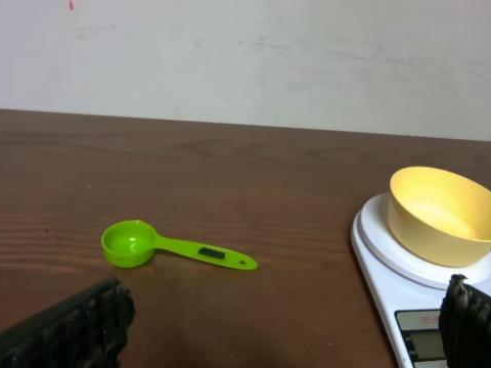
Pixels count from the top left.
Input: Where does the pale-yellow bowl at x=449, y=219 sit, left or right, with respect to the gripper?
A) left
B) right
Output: B)
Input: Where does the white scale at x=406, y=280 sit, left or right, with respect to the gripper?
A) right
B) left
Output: A)
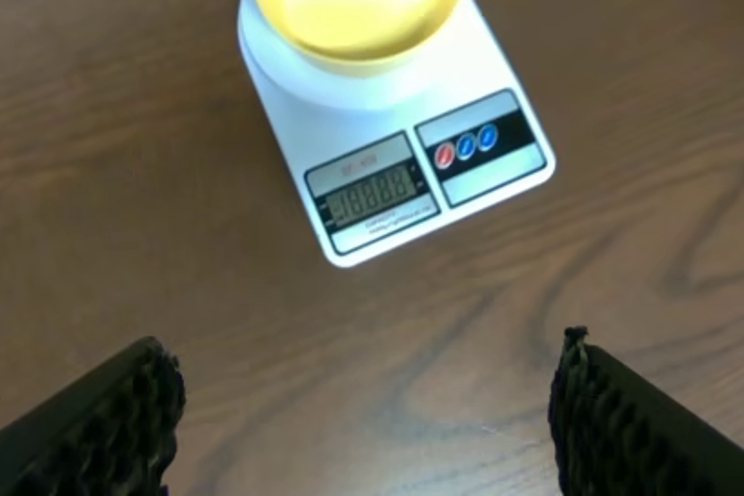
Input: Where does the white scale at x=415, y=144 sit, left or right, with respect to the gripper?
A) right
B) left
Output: A)
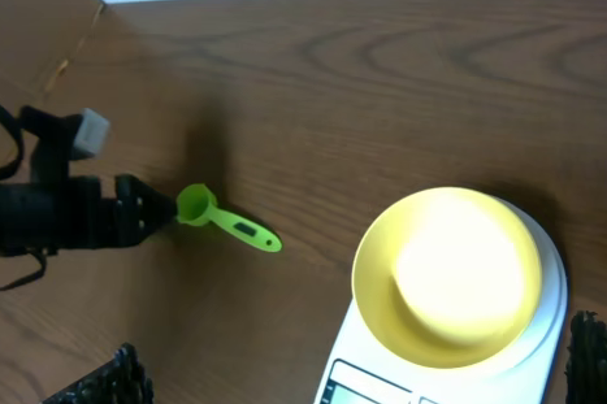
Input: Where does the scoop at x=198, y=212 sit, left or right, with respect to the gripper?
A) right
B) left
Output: B)
